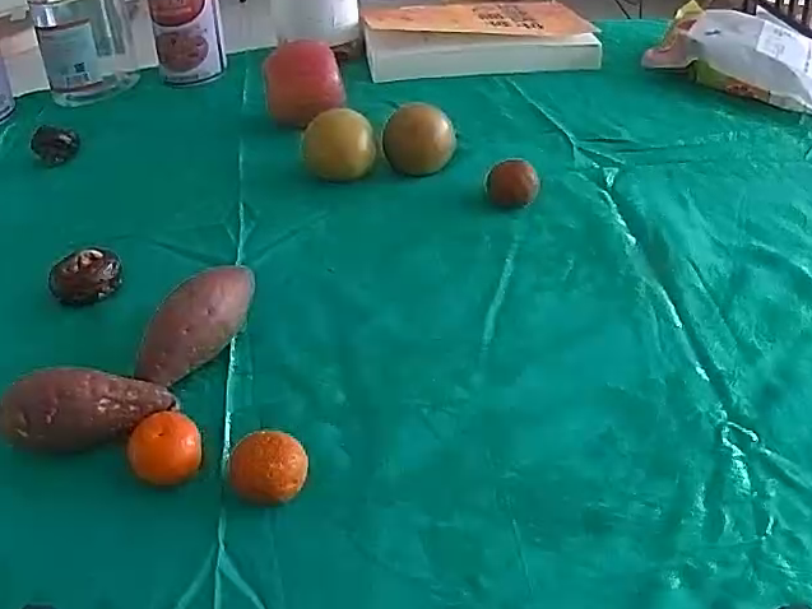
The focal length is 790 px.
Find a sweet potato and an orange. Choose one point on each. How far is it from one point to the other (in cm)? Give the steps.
Sweet potato: at (64, 409), depth ≈ 32.8 cm
Orange: at (269, 466), depth ≈ 31.6 cm
Offset in the image plane ≈ 10.0 cm
Depth offset = 32.8 - 31.6 = 1.2 cm
Distance = √(offset in the image plane² + depth offset²) = √(10.0² + 1.2²) = 10.1 cm
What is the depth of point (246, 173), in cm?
52.4
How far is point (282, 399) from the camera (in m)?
0.367
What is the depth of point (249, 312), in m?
0.415
